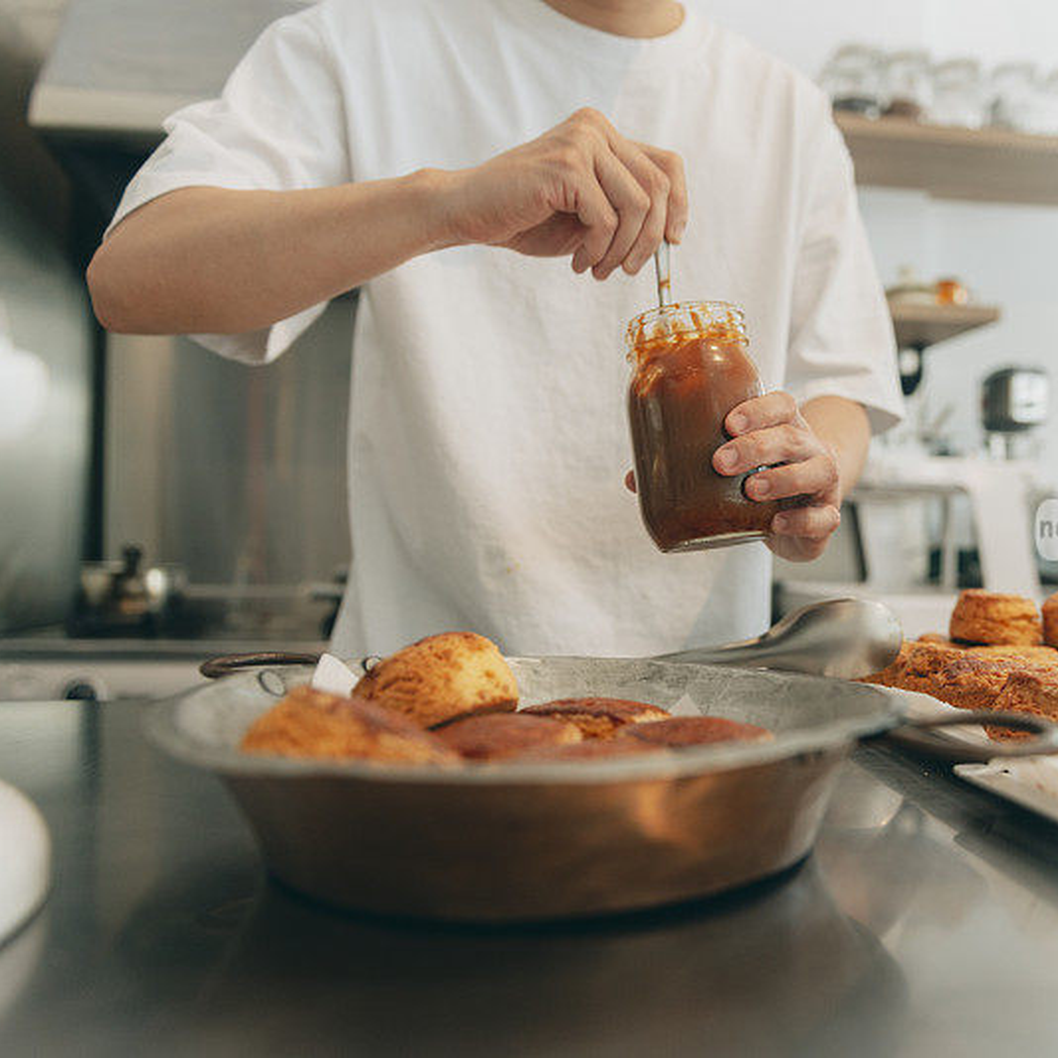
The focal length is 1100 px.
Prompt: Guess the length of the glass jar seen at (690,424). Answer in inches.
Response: 4.7 inches.

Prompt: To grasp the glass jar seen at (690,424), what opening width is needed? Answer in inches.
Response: 2.5 inches.

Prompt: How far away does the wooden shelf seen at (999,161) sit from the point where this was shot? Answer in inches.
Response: 70.0 inches.

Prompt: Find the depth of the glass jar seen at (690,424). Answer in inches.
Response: 20.3 inches.

